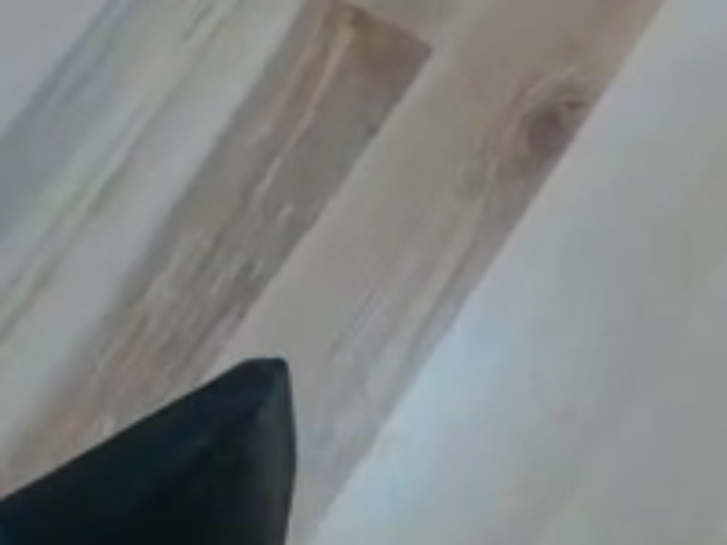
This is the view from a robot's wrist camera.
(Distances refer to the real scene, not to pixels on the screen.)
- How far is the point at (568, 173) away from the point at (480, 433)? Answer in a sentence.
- A string stretched from the point at (568, 173) to the point at (480, 433) would measure 6.6 cm.
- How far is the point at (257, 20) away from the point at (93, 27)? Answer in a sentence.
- A string stretched from the point at (257, 20) to the point at (93, 27) would measure 4.6 cm.
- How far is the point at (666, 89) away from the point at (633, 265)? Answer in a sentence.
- A string stretched from the point at (666, 89) to the point at (633, 265) would measure 4.6 cm.
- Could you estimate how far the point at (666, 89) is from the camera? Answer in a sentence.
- Measured from the camera, the point at (666, 89) is 28.3 cm away.
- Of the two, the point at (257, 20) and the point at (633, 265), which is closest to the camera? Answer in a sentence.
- Looking at the point at (257, 20) and the point at (633, 265), the camera sits closer to the point at (633, 265).
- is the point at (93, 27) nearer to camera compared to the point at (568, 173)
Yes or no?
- no
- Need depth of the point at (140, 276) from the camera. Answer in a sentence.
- The point at (140, 276) has a depth from the camera of 30.1 cm.
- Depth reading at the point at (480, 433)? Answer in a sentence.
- The point at (480, 433) lies at roughly 26.9 cm from the camera.
